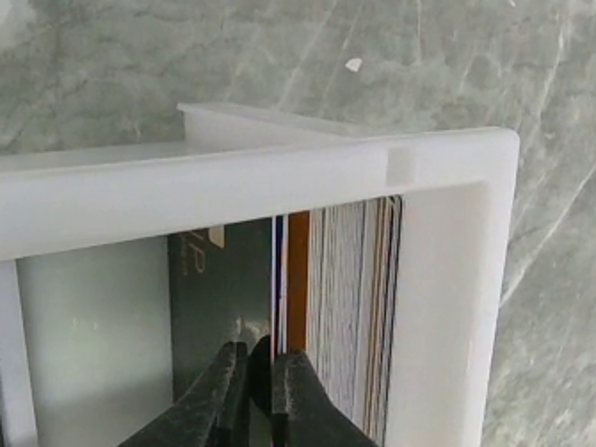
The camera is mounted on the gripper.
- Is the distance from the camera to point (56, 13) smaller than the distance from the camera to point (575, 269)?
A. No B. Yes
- B. Yes
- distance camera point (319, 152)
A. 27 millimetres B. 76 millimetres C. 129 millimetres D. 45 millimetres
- C. 129 millimetres
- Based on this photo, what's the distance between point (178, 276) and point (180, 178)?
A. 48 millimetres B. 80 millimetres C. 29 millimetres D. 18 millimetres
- B. 80 millimetres
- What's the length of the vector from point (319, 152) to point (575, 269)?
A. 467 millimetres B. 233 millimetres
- B. 233 millimetres
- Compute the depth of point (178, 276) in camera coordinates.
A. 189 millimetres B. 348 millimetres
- A. 189 millimetres
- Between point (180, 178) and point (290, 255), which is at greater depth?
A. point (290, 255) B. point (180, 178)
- A. point (290, 255)
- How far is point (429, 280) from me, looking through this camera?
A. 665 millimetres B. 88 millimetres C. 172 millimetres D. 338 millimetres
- C. 172 millimetres
